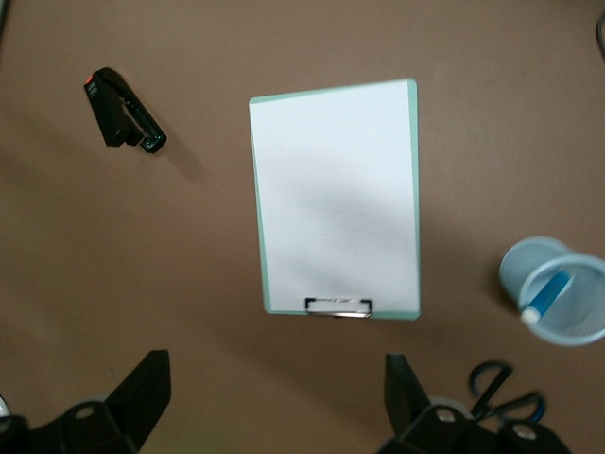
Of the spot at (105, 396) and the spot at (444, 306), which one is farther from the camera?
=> The spot at (105, 396).
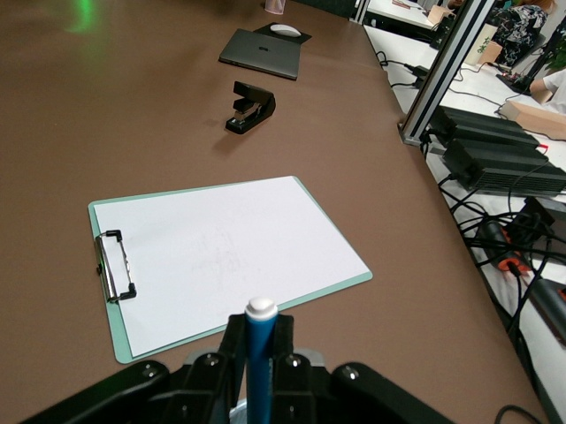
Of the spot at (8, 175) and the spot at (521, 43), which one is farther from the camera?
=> The spot at (521, 43).
